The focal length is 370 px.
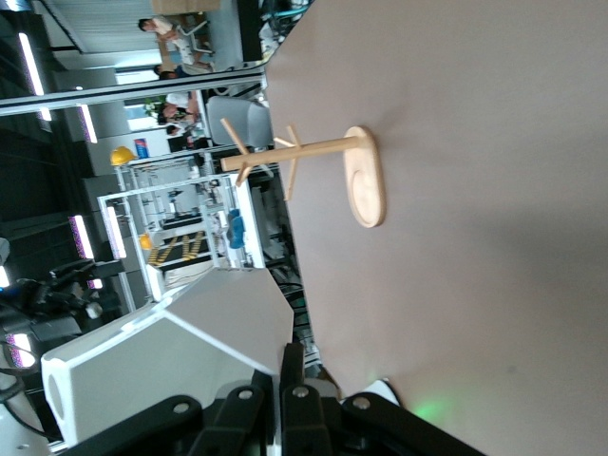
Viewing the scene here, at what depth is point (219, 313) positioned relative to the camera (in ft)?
0.508

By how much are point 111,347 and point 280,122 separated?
50.99 inches

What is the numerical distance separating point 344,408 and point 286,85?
1.224 meters

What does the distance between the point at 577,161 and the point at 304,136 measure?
85.6 centimetres

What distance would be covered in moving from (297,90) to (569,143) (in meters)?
0.862

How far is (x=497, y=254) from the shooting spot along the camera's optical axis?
50.1 centimetres

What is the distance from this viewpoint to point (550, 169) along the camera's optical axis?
1.303ft

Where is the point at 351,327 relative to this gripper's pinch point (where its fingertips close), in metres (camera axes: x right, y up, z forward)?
(0.150, -0.245, 0.984)

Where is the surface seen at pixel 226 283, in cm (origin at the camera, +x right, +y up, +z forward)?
(-3.9, -2.6, 18.0)

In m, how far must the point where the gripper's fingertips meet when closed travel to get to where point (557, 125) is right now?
0.385

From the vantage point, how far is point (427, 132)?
58.2cm

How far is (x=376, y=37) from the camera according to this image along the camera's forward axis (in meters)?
0.652

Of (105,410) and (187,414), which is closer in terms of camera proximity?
(187,414)

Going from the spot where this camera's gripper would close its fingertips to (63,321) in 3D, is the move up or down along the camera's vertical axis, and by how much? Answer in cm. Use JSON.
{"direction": "down", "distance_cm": 4.9}

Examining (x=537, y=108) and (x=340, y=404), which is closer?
(x=340, y=404)

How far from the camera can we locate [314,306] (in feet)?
4.963

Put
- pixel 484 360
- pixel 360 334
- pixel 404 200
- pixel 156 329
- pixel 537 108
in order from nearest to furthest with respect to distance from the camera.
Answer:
1. pixel 156 329
2. pixel 537 108
3. pixel 484 360
4. pixel 404 200
5. pixel 360 334

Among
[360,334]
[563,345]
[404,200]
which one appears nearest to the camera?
[563,345]

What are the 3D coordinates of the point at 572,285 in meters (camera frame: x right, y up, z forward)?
(0.295, -0.062, 0.404)

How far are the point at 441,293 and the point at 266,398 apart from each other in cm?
58.5

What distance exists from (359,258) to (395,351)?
24.4 centimetres

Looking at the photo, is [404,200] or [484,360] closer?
[484,360]

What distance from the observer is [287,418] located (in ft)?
0.331

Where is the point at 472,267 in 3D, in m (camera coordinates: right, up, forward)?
(0.251, -0.057, 0.554)

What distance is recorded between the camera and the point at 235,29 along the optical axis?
1.176 meters

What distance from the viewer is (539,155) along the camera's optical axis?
0.407 m

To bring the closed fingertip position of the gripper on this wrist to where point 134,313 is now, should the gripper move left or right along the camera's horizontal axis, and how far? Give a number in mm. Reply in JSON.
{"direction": "left", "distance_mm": 82}
